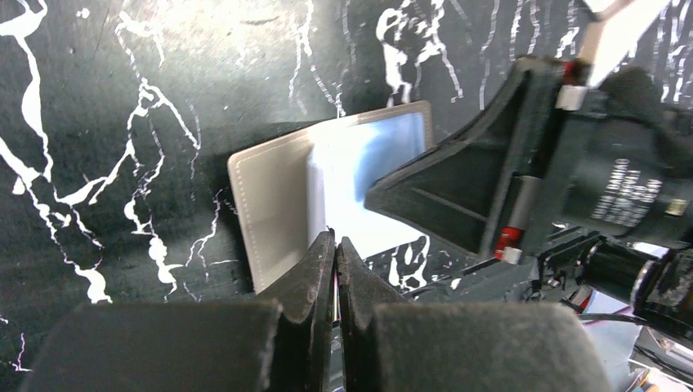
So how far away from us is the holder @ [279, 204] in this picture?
approx. 0.214 meters
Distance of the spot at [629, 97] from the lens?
approx. 0.153 meters
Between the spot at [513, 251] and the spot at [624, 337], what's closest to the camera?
the spot at [513, 251]
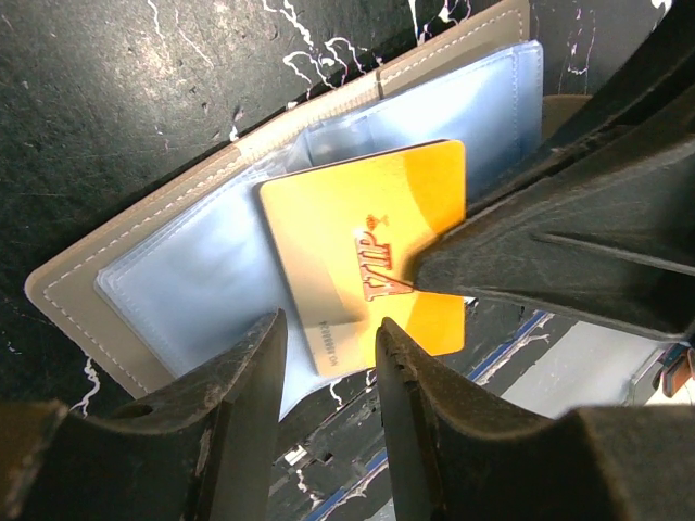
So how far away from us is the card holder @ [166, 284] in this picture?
approx. 0.121 meters
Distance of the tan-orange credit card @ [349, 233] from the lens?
approx. 0.133 meters
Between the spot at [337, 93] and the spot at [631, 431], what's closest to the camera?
the spot at [631, 431]
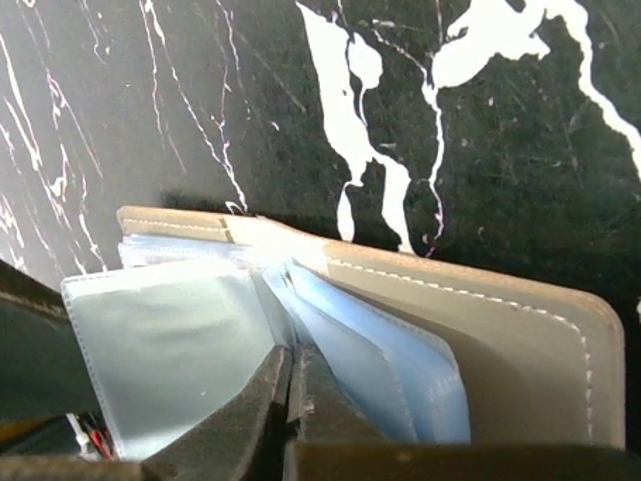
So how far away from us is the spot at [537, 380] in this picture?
approx. 0.095 meters
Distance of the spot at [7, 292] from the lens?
approx. 0.156 meters
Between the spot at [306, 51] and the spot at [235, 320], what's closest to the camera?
the spot at [306, 51]
